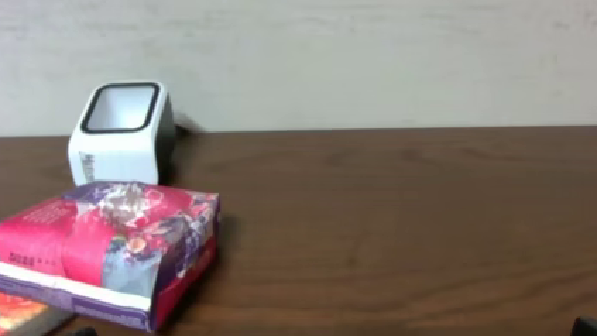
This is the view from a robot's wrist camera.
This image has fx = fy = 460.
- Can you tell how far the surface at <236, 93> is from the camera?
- 596 millimeters, roughly.
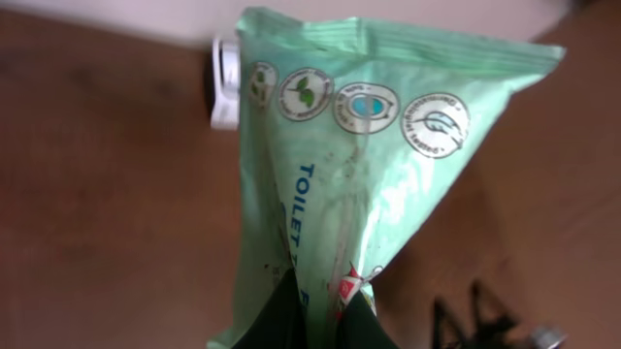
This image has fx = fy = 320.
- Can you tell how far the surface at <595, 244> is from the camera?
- 706 millimeters, roughly.
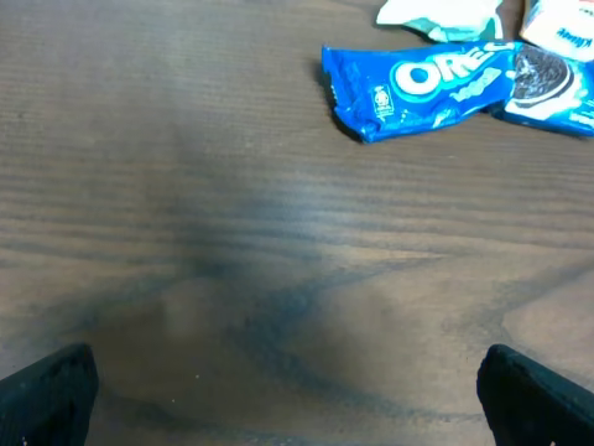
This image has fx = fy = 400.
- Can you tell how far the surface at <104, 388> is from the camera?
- 152 millimeters, roughly.
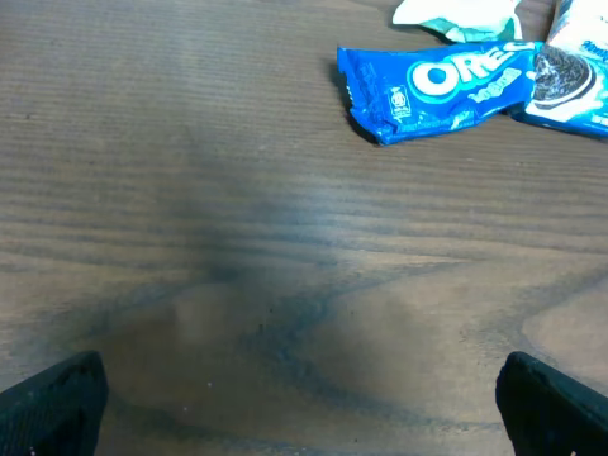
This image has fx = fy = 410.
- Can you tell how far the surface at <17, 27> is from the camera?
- 216 millimeters, roughly.
